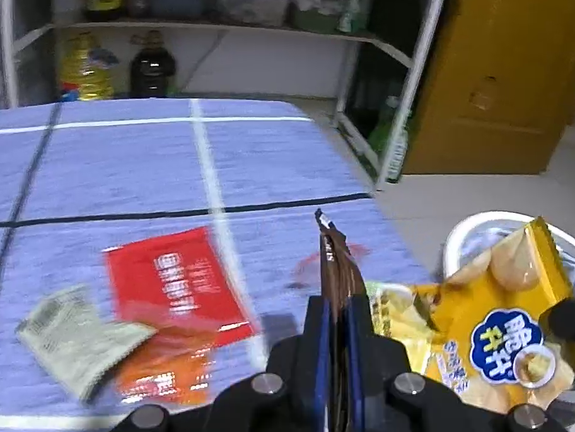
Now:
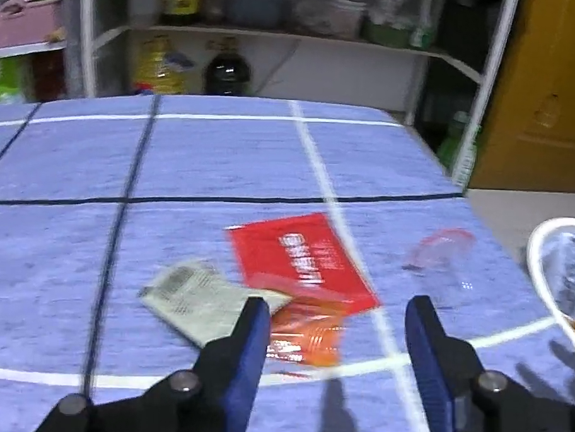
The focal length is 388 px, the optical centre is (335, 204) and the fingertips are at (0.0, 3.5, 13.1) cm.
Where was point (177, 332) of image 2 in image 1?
[47, 370]
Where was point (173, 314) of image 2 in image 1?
[43, 351]
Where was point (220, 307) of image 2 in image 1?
[81, 344]
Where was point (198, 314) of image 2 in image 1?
[63, 352]
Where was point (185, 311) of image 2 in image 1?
[52, 349]
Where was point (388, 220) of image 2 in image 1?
[279, 230]
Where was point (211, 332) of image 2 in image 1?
[72, 373]
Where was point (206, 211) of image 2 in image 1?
[88, 232]
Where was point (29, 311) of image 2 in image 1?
out of view
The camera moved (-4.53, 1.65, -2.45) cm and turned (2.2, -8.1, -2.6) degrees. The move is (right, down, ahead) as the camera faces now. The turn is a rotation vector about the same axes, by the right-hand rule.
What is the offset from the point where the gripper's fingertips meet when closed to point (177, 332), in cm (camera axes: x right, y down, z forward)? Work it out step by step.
Same point in image 1: (47, 370)
Lens distortion: too large to triangulate
Depth by eye ≈ 19.2 cm
Right of the camera ≈ -8.7 cm
Down from the camera ≈ 7.0 cm
From the fingertips = (right, down, depth) - fingertips = (-8.7, 7.0, 19.2) - (0.0, 3.5, 13.1) = (-8.7, 3.5, 6.1) cm
Between the fingers? no
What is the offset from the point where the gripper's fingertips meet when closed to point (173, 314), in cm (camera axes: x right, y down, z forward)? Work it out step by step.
Same point in image 1: (43, 351)
Lens distortion: too large to triangulate
Depth by eye ≈ 18.7 cm
Right of the camera ≈ -8.5 cm
Down from the camera ≈ 5.8 cm
From the fingertips = (right, down, depth) - fingertips = (-8.5, 5.8, 18.7) - (0.0, 3.5, 13.1) = (-8.5, 2.3, 5.6) cm
Between the fingers? no
